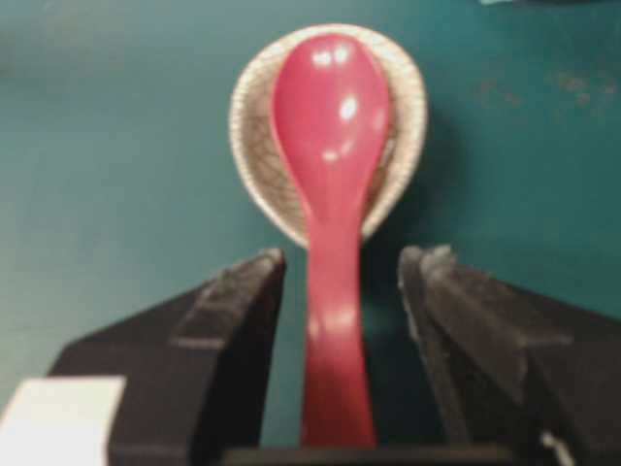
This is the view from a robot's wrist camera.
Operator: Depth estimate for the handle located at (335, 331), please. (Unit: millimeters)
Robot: 157 mm
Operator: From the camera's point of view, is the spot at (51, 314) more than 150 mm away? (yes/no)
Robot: yes
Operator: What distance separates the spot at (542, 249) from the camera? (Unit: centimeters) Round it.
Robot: 21 cm
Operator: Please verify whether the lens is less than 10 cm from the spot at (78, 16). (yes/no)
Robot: no
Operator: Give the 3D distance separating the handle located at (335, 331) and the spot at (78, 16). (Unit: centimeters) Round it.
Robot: 22 cm
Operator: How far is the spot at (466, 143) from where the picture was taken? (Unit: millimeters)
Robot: 236 mm
